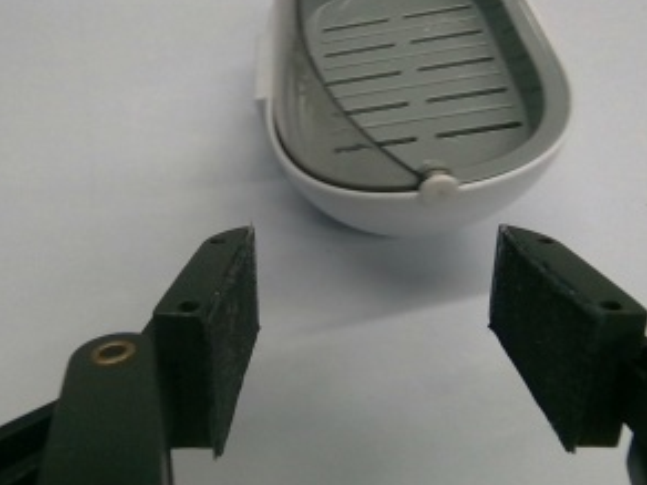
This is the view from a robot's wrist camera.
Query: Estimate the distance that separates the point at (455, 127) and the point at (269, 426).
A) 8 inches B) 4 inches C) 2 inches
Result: B
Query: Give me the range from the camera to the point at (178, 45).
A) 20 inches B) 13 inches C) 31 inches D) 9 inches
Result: D
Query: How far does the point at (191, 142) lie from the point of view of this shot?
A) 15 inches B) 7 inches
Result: B
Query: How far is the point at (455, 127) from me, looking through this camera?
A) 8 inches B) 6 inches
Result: B
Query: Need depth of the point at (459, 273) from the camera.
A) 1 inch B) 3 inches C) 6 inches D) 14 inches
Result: C
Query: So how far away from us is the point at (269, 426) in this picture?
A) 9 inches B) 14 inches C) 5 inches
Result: C
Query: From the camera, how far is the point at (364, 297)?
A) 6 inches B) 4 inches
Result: A
